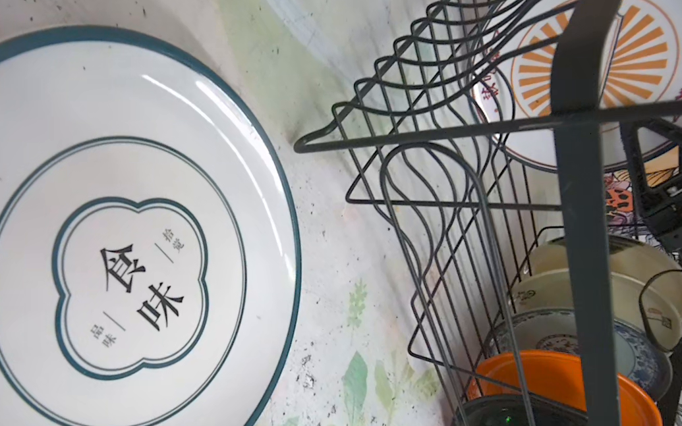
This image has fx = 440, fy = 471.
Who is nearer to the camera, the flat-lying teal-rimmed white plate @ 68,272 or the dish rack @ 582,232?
Of the two, the flat-lying teal-rimmed white plate @ 68,272 and the dish rack @ 582,232, the one nearest the camera is the flat-lying teal-rimmed white plate.
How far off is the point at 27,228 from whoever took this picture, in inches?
Seen from the camera, the point at 27,228 lies at a depth of 5.5 in.
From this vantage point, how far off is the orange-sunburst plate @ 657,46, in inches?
Measured from the camera, the orange-sunburst plate @ 657,46 is 16.3 in away.
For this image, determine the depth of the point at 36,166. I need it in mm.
The camera is separated from the point at 36,166 by 143 mm.
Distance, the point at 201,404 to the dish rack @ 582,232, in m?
The real-world distance between the point at 201,404 and the dish rack @ 582,232 is approximately 0.179 m.
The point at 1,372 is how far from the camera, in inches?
The point at 1,372 is at a depth of 5.1 in.
